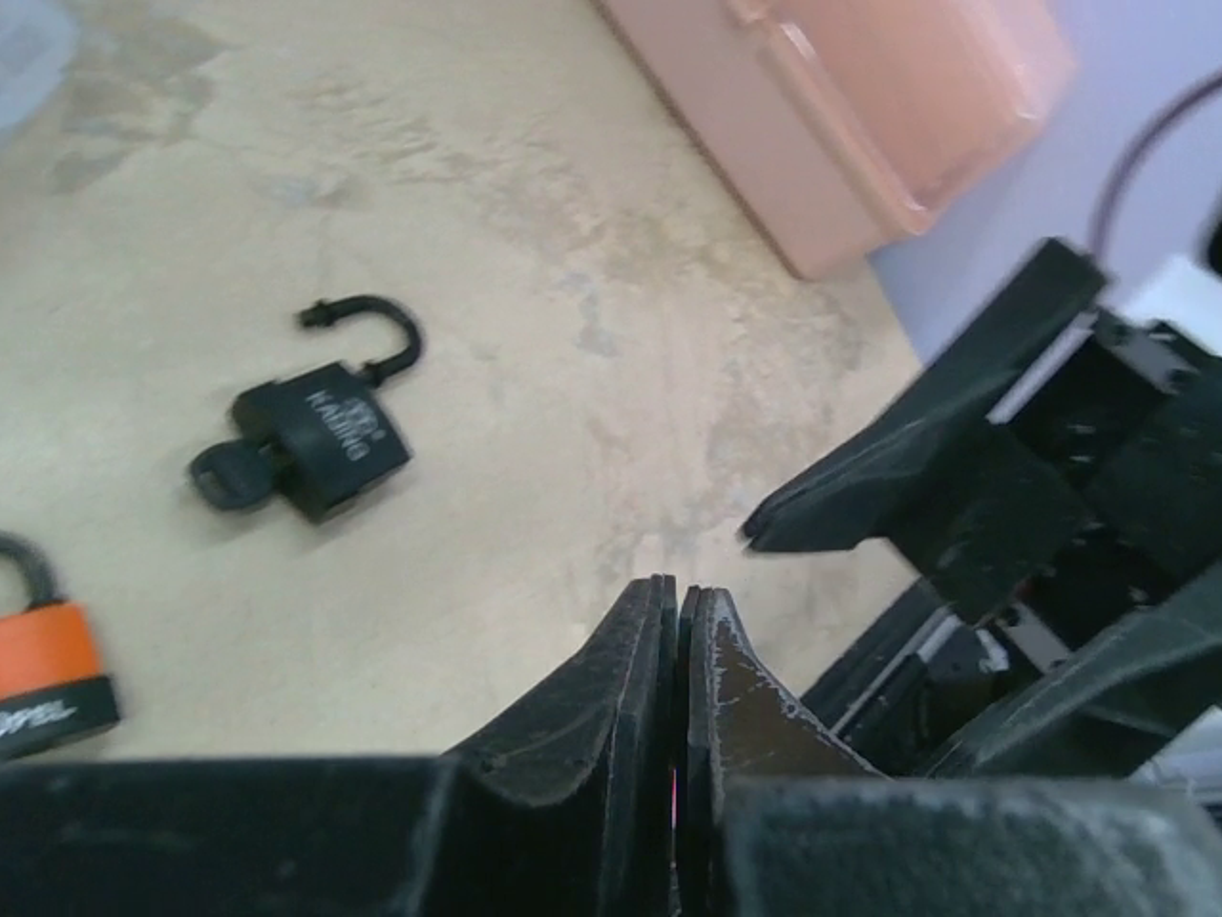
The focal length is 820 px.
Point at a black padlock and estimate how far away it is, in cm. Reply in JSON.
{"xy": [317, 449], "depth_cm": 32.0}
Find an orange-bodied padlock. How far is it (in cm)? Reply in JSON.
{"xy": [14, 686], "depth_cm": 24.0}
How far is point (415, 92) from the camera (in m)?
0.452
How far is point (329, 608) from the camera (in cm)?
33.1
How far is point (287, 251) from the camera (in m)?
0.369
